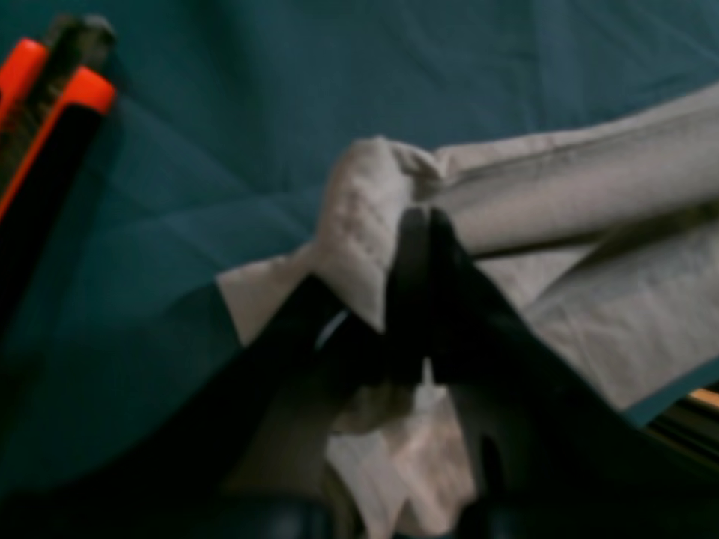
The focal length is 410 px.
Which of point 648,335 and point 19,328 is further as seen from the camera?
point 648,335

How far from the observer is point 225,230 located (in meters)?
0.171

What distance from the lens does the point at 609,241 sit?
0.198 metres

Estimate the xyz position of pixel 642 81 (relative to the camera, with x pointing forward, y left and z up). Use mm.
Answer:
(199, -150, 100)

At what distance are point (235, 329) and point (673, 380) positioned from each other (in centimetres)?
23.7

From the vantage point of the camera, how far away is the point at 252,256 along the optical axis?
0.567ft

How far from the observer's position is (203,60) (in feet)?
0.541

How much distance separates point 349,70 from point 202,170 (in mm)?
73

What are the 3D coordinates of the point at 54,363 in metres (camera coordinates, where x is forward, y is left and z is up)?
(0.164, 0.113, -0.035)

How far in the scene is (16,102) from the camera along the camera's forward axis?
0.146 metres

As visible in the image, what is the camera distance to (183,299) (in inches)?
6.68

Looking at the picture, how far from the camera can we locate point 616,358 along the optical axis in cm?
20.7

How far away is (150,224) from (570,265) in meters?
0.188

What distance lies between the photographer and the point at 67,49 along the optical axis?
0.487 ft

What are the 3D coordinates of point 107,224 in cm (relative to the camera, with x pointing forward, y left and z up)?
(16.3, 9.3, 1.7)

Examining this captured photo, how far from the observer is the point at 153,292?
168 mm

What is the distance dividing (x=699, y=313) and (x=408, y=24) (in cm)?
22.0

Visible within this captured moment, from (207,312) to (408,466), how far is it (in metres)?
0.114

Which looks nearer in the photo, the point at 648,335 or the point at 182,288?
the point at 182,288

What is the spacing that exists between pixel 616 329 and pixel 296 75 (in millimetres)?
203
